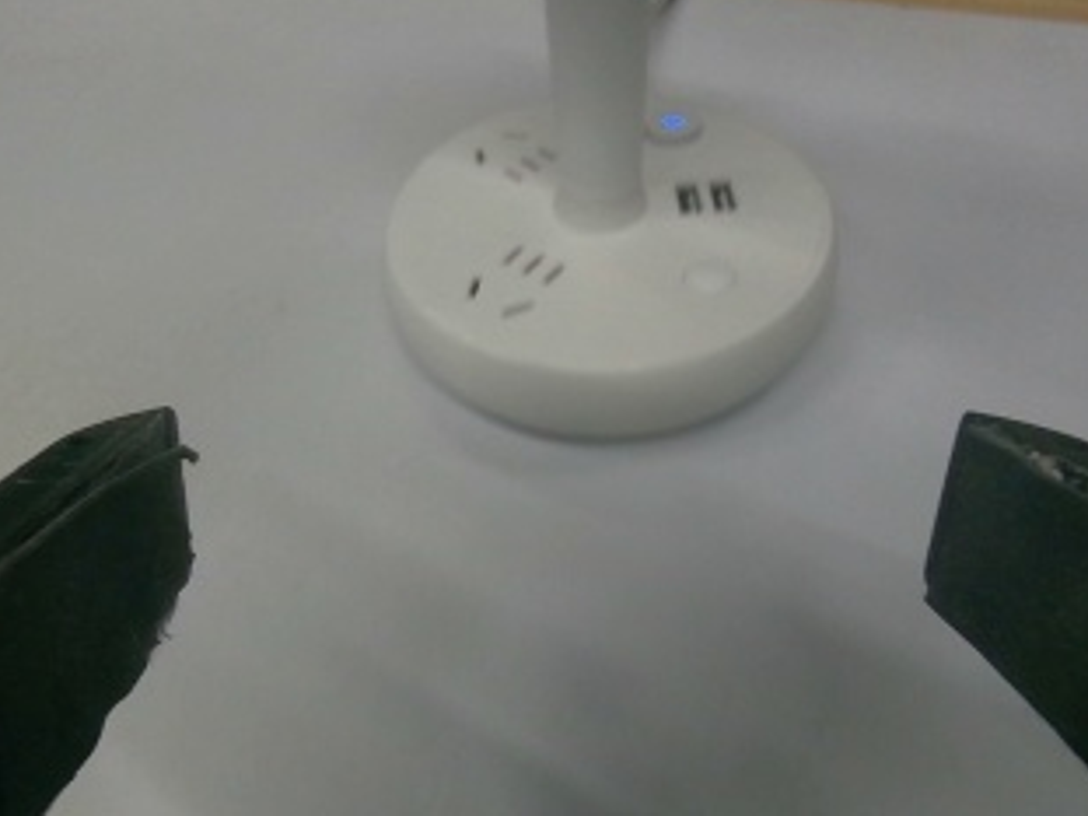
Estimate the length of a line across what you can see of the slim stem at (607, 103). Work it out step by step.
Actual size ≈ 2.0 cm
Edge pixels: (554, 103), (645, 103)
Apparent size = 645 - 554 = 91 px
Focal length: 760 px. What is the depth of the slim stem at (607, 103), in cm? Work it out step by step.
Distance = focal length × actual size / apparent size = 760 × 2.0 / 91 = 16.7 cm
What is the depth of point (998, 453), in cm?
7.5
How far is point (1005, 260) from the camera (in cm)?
21.2
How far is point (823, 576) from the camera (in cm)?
15.9
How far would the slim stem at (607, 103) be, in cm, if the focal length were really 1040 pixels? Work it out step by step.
Distance = focal length × actual size / apparent size = 1040 × 2.0 / 91 = 22.9 cm
